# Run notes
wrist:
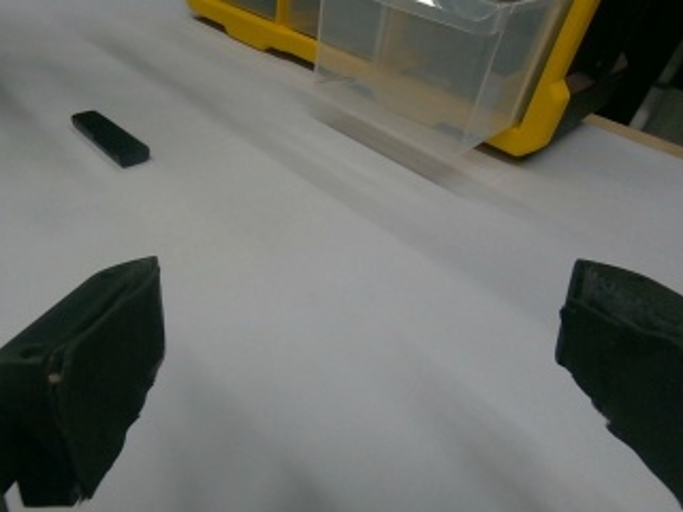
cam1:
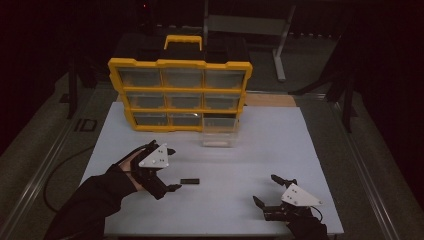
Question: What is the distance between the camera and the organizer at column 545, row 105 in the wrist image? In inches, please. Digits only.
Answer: 11.4

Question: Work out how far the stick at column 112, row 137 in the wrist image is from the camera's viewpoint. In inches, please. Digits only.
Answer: 10.1

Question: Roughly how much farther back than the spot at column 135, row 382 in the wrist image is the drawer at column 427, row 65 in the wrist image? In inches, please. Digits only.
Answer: 6.7

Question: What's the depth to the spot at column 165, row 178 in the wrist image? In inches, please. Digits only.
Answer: 9.7

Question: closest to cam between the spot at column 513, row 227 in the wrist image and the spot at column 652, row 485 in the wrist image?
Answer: spot at column 652, row 485 in the wrist image

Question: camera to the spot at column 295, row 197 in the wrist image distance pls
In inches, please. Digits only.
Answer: 9.9

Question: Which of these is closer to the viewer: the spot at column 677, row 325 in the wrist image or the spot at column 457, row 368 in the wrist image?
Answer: spot at column 677, row 325 in the wrist image

